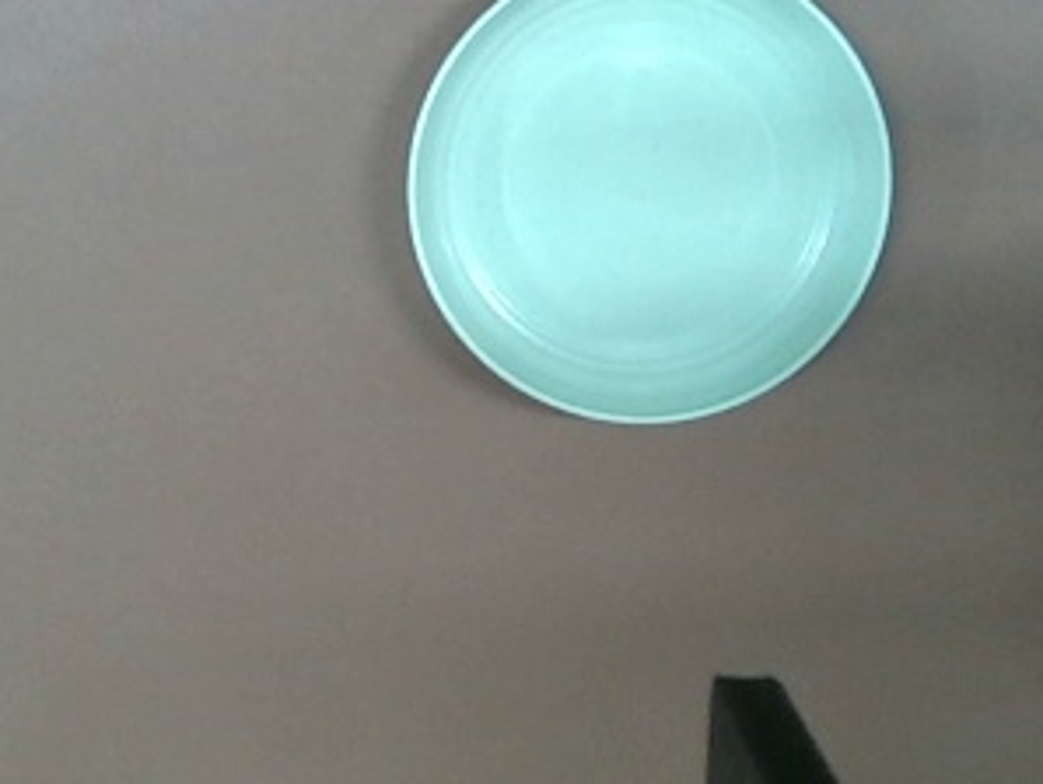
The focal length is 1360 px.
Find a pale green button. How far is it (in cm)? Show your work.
Location: (652, 145)
Edges: (411, 183), (890, 183)
Size in the image = 890 - 411 = 479 px
Physical size ≈ 18.3 cm
Depth = focal length × physical size / size in the image = 1360 × 18.3 / 479 = 52.0 cm
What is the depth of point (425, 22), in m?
0.535
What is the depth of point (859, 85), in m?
0.512
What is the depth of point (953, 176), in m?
0.531
